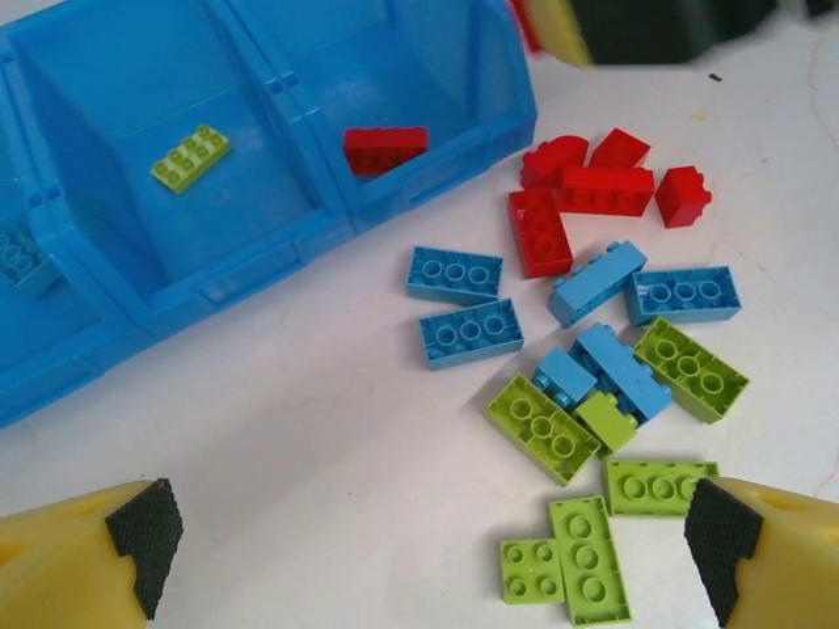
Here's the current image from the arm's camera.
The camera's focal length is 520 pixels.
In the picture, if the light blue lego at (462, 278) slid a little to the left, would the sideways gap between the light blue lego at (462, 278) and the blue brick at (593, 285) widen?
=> Yes
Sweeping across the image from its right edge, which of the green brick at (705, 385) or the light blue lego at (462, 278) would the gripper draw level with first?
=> The green brick
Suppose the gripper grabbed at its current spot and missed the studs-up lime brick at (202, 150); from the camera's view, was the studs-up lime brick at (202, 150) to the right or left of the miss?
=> Left
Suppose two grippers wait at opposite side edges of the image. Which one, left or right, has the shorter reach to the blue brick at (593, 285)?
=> Right
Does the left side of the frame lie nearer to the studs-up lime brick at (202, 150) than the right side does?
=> Yes
